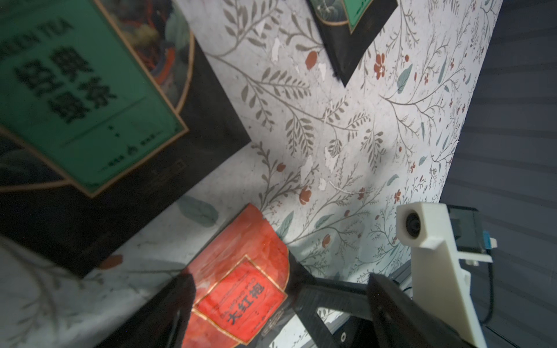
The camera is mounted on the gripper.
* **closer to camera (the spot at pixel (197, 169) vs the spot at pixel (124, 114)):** spot at pixel (124, 114)
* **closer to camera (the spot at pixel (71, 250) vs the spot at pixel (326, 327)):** spot at pixel (71, 250)
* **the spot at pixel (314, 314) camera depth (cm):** 12.7
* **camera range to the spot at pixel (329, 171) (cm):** 15.0
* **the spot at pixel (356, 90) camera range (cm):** 14.6
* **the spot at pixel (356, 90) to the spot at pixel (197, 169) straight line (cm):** 12.5
